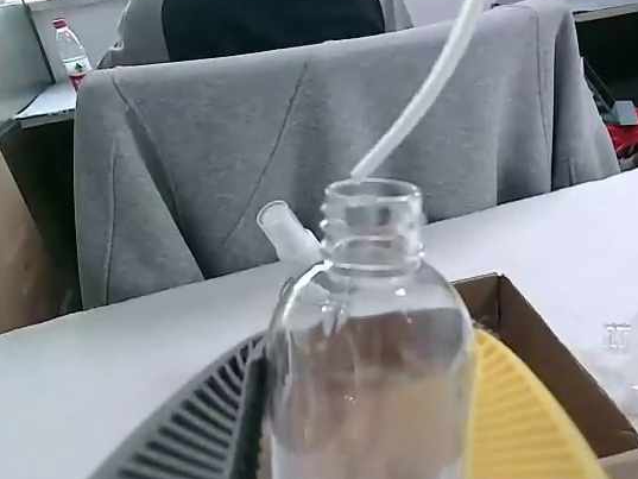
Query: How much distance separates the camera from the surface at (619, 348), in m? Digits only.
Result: 0.340
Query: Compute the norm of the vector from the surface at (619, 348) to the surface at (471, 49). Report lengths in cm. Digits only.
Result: 28.5
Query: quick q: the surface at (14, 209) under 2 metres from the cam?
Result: Yes
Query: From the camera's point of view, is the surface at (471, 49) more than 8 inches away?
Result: Yes
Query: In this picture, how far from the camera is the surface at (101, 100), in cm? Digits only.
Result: 45.8
